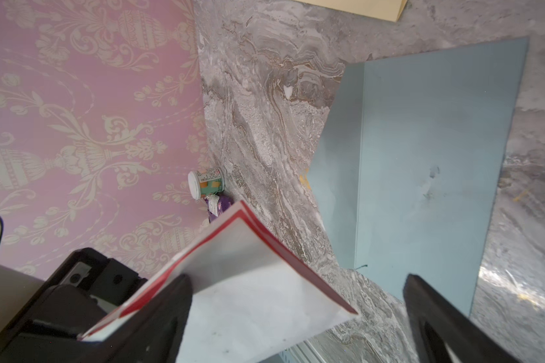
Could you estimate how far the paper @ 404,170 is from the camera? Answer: 20.3 centimeters
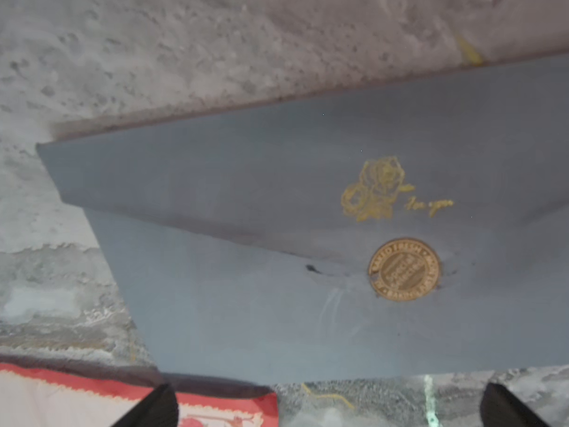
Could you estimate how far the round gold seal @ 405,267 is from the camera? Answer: 11.4 centimeters
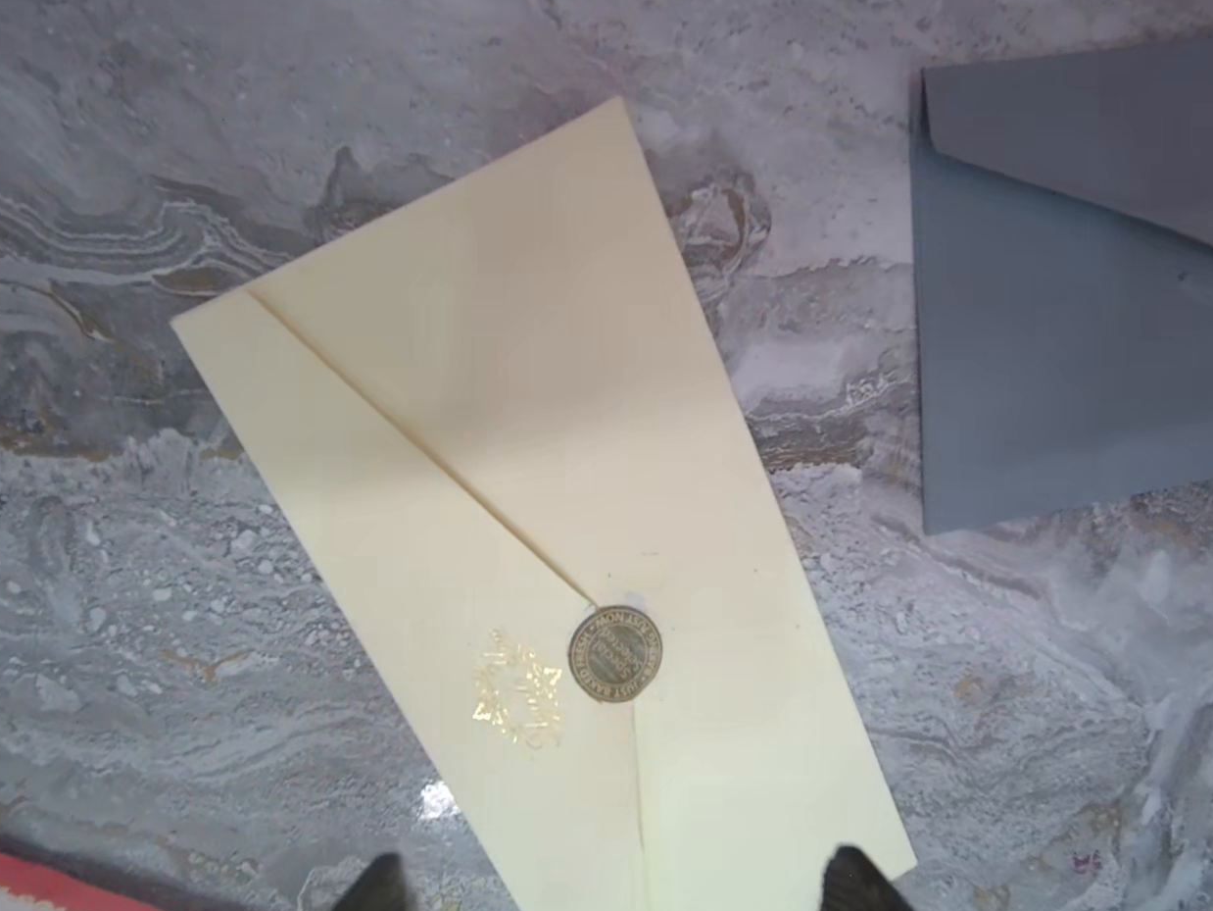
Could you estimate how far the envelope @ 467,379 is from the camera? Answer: 15.8 centimeters
